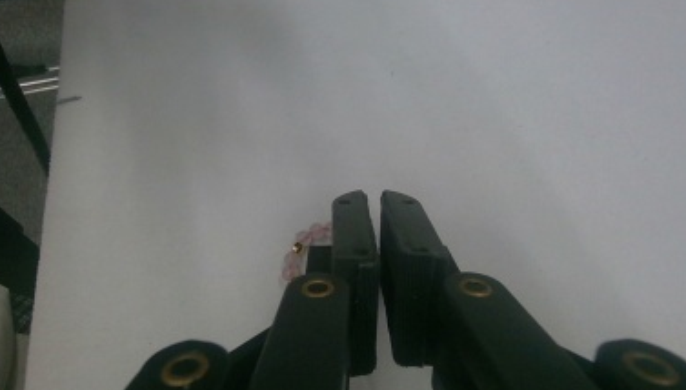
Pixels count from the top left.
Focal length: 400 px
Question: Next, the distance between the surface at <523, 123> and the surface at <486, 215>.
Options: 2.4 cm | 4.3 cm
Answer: 4.3 cm

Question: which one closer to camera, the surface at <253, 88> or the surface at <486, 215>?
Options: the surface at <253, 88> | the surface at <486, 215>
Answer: the surface at <486, 215>

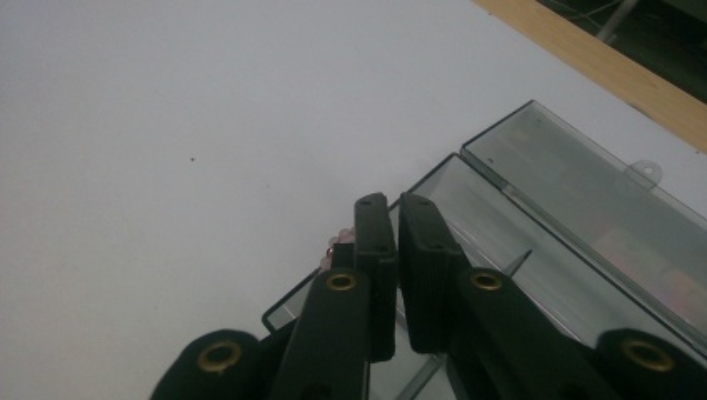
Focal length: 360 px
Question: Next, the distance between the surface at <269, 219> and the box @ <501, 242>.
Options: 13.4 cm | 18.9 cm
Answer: 13.4 cm

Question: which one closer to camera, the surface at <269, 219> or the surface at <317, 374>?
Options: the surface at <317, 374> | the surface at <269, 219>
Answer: the surface at <317, 374>

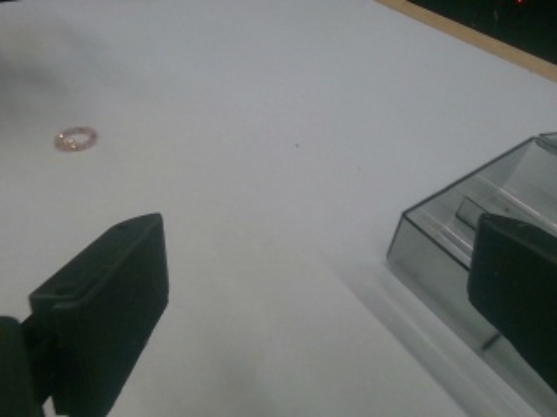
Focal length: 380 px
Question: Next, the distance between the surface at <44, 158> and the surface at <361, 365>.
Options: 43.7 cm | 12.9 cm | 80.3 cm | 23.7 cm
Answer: 23.7 cm

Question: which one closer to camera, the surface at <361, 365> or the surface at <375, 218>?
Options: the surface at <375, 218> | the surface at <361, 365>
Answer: the surface at <361, 365>

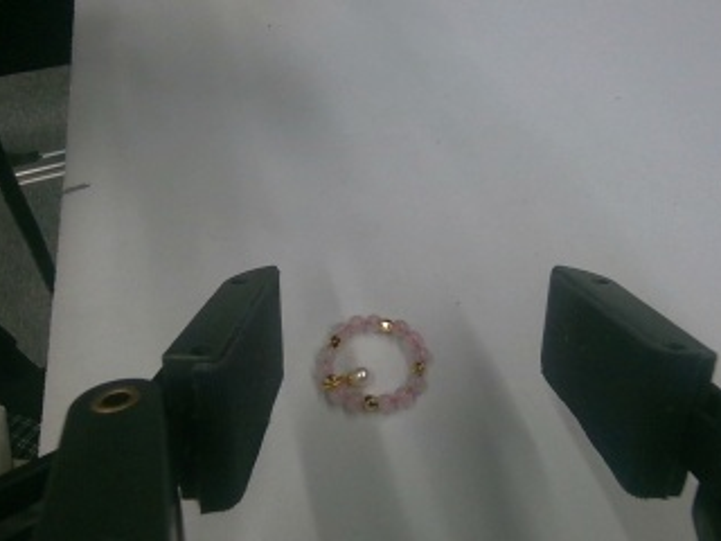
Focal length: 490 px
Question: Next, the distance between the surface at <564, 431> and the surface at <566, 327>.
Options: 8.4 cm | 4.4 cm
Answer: 4.4 cm

